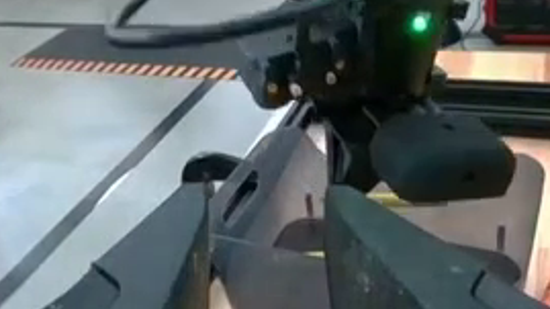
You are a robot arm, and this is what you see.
sensor-to-spot at pixel (234, 76) distance: 279 centimeters
closer to viewer the spot at pixel (401, 86) vs the spot at pixel (281, 217): the spot at pixel (401, 86)
farther of the spot at pixel (23, 207) and the spot at pixel (19, 48): the spot at pixel (19, 48)
deeper object, the spot at pixel (528, 138) vs the spot at pixel (497, 181): the spot at pixel (528, 138)
3D dist the spot at pixel (281, 217) to the spot at pixel (234, 76): 229 centimeters
